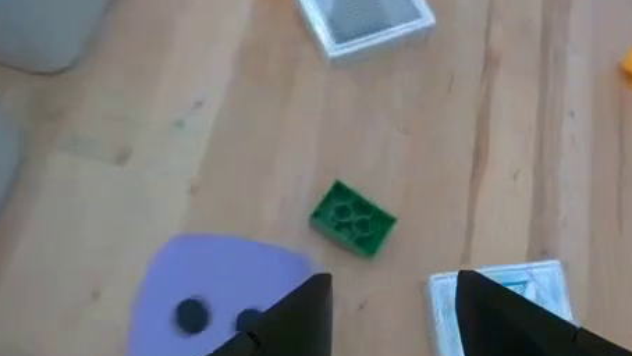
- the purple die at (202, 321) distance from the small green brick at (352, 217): 12 centimetres.
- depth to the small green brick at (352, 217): 29 centimetres.
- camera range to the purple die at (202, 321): 20 centimetres.
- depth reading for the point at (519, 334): 7 centimetres.
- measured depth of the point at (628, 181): 33 centimetres.
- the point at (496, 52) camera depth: 36 centimetres.
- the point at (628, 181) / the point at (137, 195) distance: 36 centimetres.
